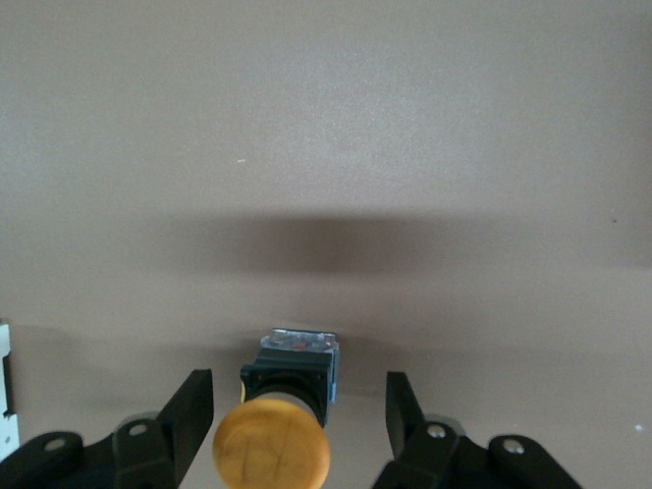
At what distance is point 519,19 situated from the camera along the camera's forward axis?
0.173 meters

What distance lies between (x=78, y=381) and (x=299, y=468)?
152mm

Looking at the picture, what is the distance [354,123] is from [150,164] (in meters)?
0.101

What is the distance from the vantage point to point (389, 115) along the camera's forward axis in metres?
0.182

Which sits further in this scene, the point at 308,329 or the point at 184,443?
the point at 308,329

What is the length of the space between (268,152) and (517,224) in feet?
0.403

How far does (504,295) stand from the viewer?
19.1 centimetres

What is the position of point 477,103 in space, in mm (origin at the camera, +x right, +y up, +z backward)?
(68, 65, -179)

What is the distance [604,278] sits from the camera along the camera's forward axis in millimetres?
187

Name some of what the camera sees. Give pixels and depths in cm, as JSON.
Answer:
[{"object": "yellow button", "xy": [272, 444], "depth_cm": 12.4}]

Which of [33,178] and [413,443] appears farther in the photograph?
[33,178]

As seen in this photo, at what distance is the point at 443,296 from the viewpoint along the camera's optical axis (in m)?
0.193

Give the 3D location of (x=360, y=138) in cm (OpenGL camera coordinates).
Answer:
(1.5, 5.1, -18.4)

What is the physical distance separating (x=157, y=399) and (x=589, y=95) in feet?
0.853

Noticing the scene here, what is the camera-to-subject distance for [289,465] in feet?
0.408

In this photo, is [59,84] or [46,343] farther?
[46,343]

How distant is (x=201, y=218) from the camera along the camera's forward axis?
0.637ft

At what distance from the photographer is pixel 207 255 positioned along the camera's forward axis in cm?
19.7
